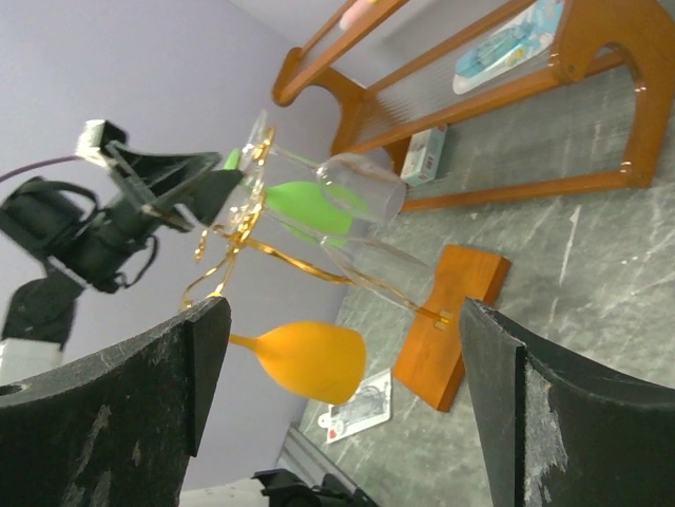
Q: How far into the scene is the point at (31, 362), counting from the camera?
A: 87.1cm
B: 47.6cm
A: B
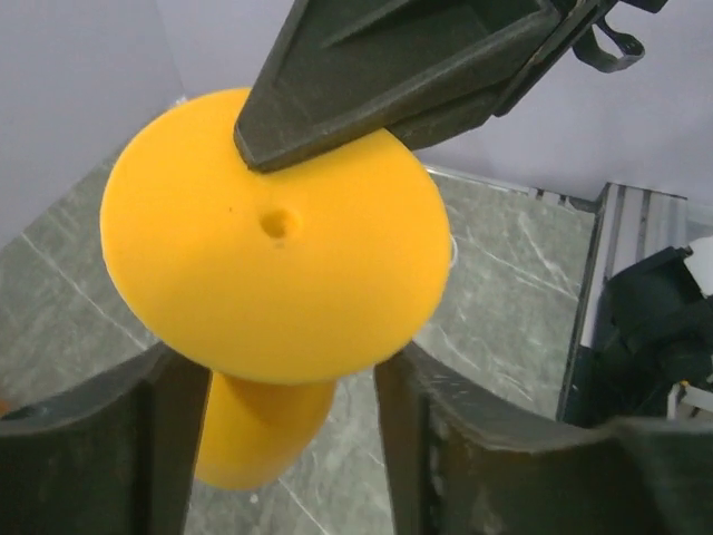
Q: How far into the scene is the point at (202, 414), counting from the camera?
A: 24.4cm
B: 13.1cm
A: B
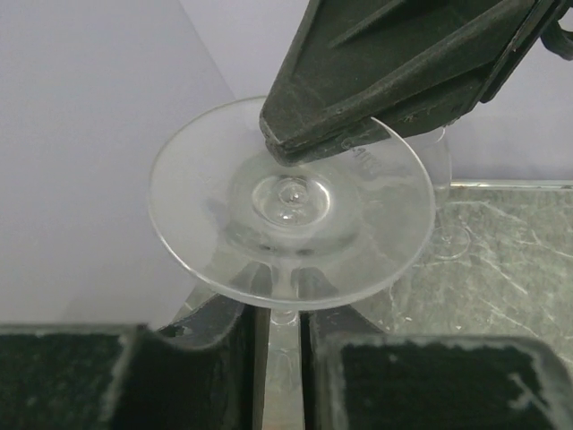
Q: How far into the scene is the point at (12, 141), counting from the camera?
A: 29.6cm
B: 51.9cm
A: B
